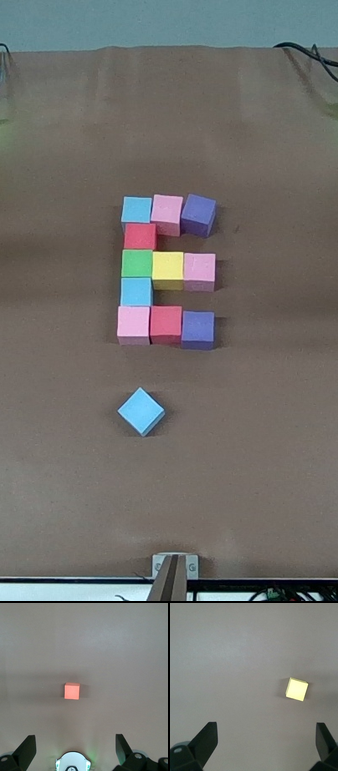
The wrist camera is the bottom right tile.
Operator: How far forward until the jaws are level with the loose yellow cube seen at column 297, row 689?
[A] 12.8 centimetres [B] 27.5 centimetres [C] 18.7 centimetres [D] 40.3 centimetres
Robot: D
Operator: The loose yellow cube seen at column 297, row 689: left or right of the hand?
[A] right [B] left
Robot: A
